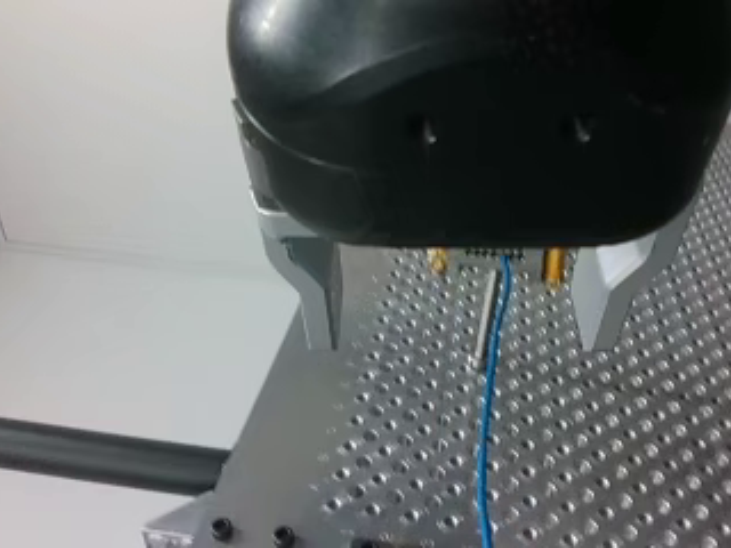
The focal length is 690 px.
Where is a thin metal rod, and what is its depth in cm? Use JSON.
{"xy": [149, 464], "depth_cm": 40.5}
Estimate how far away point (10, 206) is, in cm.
161.0
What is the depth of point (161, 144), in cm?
148.7
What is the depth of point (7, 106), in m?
1.468
